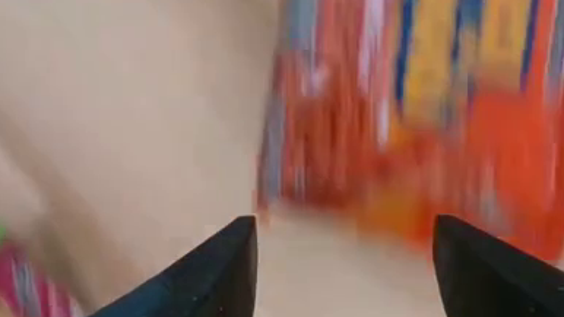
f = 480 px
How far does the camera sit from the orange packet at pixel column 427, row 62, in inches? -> around 6.0 inches
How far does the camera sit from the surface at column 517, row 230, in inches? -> around 6.4 inches
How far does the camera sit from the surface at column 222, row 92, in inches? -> around 8.2 inches
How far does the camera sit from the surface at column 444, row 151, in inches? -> around 6.2 inches
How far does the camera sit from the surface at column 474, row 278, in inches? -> around 3.3 inches
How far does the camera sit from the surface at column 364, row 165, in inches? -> around 6.5 inches
